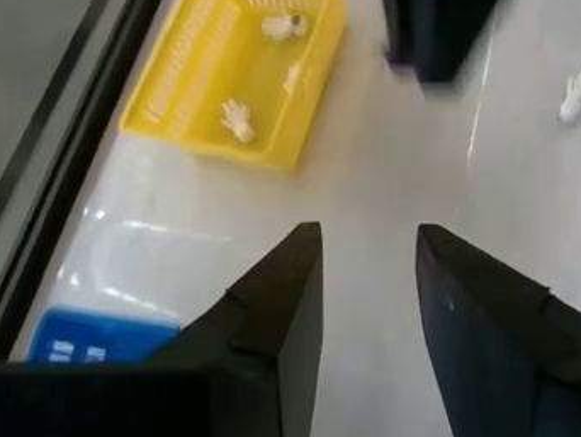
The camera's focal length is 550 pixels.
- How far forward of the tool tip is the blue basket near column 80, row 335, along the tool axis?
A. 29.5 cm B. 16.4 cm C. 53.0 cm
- B
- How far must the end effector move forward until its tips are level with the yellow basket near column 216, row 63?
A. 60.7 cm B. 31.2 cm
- B
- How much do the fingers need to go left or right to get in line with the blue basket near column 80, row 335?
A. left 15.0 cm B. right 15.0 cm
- A
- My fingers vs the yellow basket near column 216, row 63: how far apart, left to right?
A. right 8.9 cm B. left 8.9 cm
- B
